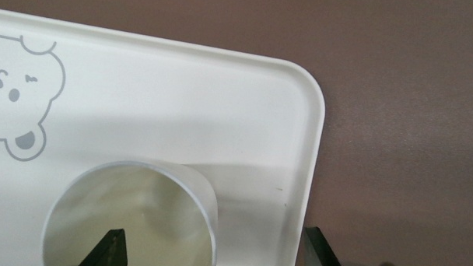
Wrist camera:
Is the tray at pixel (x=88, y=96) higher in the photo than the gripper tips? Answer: yes
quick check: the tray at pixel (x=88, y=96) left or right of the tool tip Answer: left
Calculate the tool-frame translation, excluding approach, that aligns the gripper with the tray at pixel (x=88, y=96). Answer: left 94 millimetres and up 72 millimetres
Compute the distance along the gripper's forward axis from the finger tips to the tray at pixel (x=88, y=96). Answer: 63 millimetres
